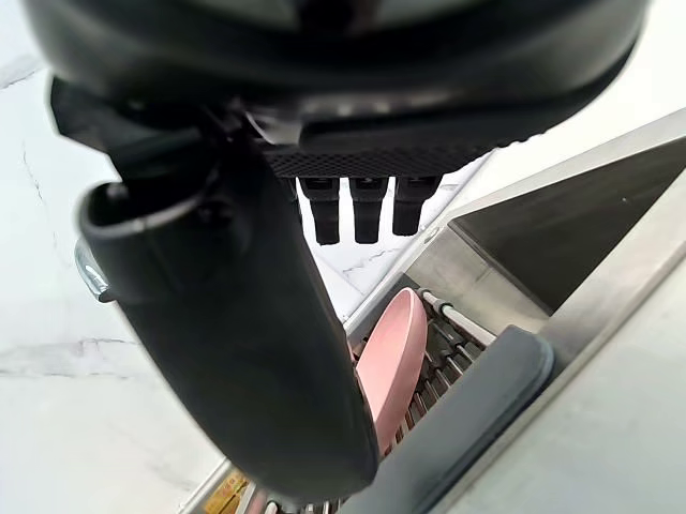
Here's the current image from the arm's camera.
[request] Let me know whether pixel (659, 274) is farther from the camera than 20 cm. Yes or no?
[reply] No.
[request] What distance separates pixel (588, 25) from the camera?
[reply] Estimated at 4.3 cm.
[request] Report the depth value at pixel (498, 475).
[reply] About 8.5 cm from the camera.
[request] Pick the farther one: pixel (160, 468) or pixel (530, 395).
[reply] Probably pixel (160, 468).
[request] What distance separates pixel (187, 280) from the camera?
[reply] Around 4.9 cm.
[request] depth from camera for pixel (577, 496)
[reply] The camera is 6.4 cm from pixel (577, 496).
